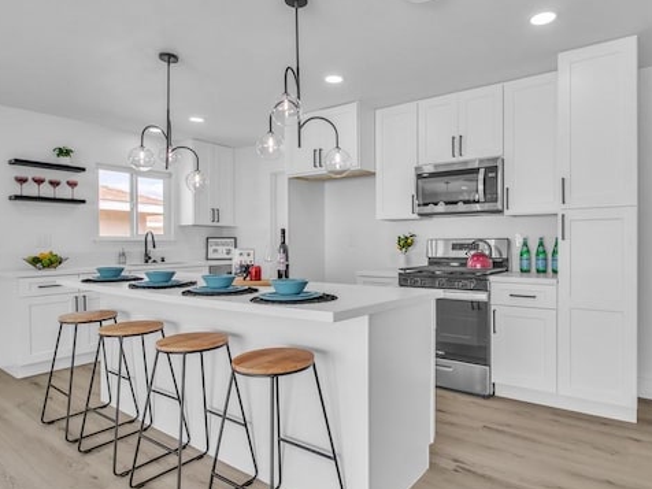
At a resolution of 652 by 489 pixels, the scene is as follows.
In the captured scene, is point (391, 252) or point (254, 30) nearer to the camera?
point (254, 30)

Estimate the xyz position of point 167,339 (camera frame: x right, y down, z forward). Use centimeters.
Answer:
(-77, 47, 217)

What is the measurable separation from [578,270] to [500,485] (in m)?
1.59

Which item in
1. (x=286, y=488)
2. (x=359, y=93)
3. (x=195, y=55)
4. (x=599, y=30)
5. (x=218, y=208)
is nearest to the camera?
(x=286, y=488)

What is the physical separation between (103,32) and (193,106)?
1444 mm

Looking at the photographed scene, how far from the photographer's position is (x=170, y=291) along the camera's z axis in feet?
7.80

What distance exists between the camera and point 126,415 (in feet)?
10.1

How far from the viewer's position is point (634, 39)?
259 centimetres

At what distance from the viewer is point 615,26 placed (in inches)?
99.0

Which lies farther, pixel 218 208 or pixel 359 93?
pixel 218 208

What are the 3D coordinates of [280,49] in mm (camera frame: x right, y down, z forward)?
(-303, -1332, 2992)

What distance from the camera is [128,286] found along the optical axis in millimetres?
2517

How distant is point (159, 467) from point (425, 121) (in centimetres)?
333

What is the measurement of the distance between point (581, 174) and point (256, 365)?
2532mm

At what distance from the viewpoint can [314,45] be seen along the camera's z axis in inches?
115

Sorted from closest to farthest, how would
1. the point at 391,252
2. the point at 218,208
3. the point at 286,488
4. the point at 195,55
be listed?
the point at 286,488
the point at 195,55
the point at 391,252
the point at 218,208

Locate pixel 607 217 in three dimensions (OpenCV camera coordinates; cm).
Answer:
(190, -18, 271)

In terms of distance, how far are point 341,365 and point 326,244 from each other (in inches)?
141

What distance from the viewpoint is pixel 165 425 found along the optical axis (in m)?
2.75

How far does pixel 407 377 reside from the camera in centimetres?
198

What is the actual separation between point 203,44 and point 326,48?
0.82 meters

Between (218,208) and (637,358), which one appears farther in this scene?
(218,208)

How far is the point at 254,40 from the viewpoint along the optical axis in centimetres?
286
